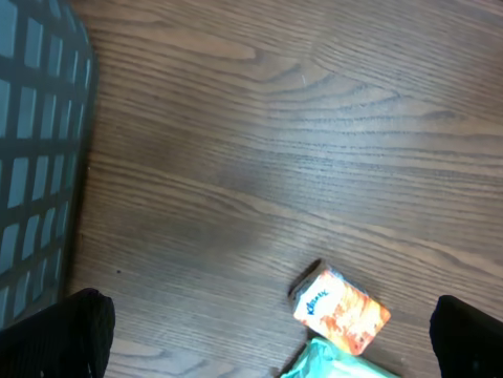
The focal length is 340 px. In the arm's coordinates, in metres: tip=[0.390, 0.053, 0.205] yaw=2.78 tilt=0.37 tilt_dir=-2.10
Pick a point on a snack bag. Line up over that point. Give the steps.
Snack bag: pixel (335, 310)
Where the gripper would land: (251, 206)
Gap right in the picture: about 0.073 m
Gap up in the picture: about -0.087 m
Picture right, in the arm's axes = (cos(yaw), sin(yaw)) = (cos(2.78), sin(2.78)) = (-0.935, 0.354)
Picture up, in the arm's axes = (-sin(yaw), cos(yaw)) = (-0.354, -0.935)
Move = gap right * picture right + gap up * picture up = 0.073 * (-0.935, 0.354) + (-0.087) * (-0.354, -0.935) = (-0.037, 0.107) m
Goal = tip + move = (0.390, 0.053) + (-0.037, 0.107) = (0.353, 0.160) m
Distance to move = sqrt((-0.037)^2 + 0.107^2) = 0.113 m
Lined up before the move (within 0.02 m)? 0.113 >= 0.02, so no
